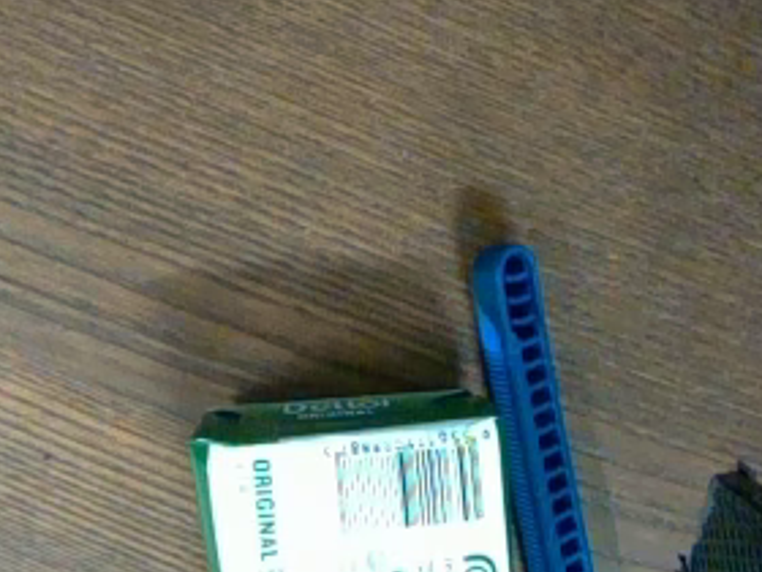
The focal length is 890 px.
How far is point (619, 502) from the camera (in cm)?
18.4
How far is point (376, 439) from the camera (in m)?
0.155
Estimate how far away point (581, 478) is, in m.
0.184
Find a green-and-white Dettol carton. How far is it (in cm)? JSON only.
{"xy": [355, 510], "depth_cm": 15.5}
